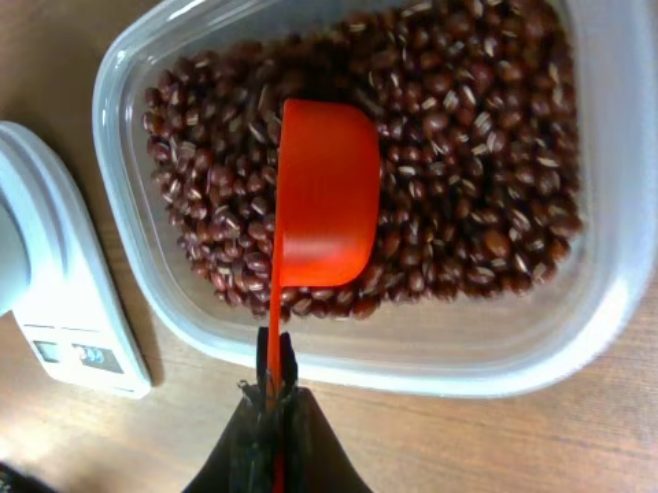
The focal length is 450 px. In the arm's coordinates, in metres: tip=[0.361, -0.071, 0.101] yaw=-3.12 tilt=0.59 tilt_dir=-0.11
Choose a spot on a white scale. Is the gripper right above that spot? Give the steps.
White scale: at (67, 308)
Where the gripper would land: (396, 294)
Offset right in the image ≈ -0.263 m
Offset up in the image ≈ -0.097 m
Image right, in the arm's axes = (cos(yaw), sin(yaw)) = (cos(-3.12), sin(-3.12)) = (-1.000, -0.022)
Image up, in the arm's axes = (-sin(yaw), cos(yaw)) = (0.022, -1.000)
Move = offset right × image right + offset up × image up = -0.263 × (-1.000, -0.022) + (-0.097) × (0.022, -1.000) = (0.261, 0.103) m
Target = tip + move = (0.361, -0.071) + (0.261, 0.103) = (0.622, 0.032) m
Length of the move = √(0.261² + 0.103²) = 0.281 m
Lined up (within 0.02 m)? 0.281 ≥ 0.02, so no
